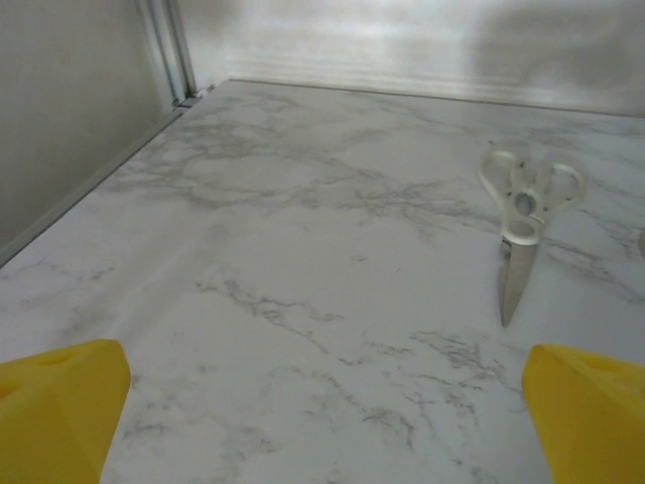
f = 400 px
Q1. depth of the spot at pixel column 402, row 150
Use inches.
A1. ~14.7 inches.

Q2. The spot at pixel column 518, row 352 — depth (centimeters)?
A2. ~21.5 centimeters.

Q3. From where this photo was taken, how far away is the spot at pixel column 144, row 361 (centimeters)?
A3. ~21.6 centimeters.

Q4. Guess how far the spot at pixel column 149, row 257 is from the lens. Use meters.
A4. ~0.277 meters.

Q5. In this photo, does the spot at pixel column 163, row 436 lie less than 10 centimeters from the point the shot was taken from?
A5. No.

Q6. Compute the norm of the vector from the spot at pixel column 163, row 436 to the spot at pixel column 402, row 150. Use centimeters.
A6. ~29.9 centimeters.

